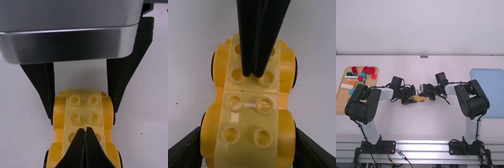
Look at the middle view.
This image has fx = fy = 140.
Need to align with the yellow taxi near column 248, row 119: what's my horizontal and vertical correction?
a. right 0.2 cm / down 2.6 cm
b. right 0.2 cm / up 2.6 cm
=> b
